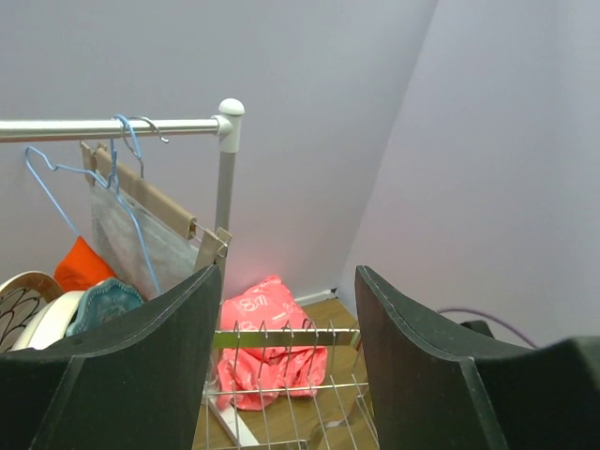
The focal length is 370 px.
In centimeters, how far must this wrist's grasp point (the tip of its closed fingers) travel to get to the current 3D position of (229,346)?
30.6

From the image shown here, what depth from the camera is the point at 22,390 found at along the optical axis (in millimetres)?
49

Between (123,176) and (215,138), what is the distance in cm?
27.5

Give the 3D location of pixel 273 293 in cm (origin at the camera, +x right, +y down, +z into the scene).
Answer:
(-7.3, 16.1, 92.2)

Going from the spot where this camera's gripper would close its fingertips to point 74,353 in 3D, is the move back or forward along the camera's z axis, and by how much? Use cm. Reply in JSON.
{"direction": "back", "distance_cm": 8.4}

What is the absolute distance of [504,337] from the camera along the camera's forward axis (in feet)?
2.484

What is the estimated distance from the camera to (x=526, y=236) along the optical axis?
0.695m

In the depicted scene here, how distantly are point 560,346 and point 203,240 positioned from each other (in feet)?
1.180

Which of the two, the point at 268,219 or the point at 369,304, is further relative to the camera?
the point at 268,219

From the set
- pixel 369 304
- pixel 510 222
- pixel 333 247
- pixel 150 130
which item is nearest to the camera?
pixel 369 304

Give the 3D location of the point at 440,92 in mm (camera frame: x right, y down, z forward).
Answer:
(303, -302, 802)

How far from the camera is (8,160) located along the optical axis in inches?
20.56

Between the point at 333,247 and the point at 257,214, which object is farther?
the point at 333,247

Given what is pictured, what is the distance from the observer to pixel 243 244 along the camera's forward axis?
858mm

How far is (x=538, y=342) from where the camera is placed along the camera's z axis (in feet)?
2.302

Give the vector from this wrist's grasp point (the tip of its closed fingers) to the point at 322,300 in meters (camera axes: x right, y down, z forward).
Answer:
(0.065, 0.196, 0.965)

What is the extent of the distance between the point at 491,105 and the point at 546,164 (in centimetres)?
15.7

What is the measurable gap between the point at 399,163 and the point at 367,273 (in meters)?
0.832

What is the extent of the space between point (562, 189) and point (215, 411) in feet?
2.471

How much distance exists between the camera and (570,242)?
2.087 feet

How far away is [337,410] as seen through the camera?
0.782 m

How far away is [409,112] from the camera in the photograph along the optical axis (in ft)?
2.864

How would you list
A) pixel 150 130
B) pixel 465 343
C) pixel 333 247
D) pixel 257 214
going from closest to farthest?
1. pixel 465 343
2. pixel 150 130
3. pixel 257 214
4. pixel 333 247

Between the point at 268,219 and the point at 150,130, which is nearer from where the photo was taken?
the point at 150,130

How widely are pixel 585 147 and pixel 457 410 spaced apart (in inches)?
28.44

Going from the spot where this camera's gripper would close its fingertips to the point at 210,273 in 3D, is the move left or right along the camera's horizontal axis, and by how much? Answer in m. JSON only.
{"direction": "left", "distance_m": 0.028}

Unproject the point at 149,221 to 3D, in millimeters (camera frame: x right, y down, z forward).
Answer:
(-177, -9, 424)
